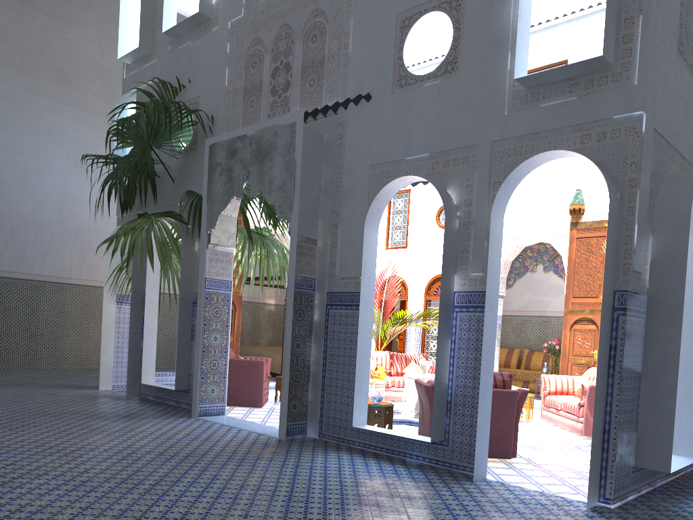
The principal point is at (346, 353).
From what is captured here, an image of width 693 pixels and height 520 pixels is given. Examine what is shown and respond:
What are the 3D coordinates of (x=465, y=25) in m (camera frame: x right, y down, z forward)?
(0.74, -2.02, 3.65)

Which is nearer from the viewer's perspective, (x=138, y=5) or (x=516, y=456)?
(x=516, y=456)

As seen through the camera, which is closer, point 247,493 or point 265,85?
point 247,493

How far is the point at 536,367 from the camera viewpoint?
33.8 feet

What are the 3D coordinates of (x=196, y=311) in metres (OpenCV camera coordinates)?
(-1.43, -0.41, 5.66)

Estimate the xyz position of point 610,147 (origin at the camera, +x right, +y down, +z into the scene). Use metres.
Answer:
(1.36, -1.06, 3.05)

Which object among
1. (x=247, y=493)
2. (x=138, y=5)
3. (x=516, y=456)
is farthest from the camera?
(x=138, y=5)

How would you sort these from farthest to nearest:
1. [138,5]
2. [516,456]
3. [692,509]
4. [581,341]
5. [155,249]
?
[581,341]
[138,5]
[155,249]
[516,456]
[692,509]

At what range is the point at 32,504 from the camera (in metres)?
2.53

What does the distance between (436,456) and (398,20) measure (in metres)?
2.93

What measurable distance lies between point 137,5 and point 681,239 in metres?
6.56

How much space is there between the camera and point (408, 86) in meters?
3.96

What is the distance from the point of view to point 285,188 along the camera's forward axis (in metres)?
4.36

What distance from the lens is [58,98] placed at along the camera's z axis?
29.1ft

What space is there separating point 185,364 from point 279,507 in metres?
3.30

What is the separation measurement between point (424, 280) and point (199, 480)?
697cm

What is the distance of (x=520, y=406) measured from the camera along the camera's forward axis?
4520 millimetres

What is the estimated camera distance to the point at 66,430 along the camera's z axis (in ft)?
13.8

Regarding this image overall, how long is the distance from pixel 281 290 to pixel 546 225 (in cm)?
584

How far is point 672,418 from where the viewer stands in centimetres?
311

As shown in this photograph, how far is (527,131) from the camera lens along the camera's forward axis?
336 centimetres

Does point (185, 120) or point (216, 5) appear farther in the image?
point (185, 120)

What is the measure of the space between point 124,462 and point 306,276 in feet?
6.20
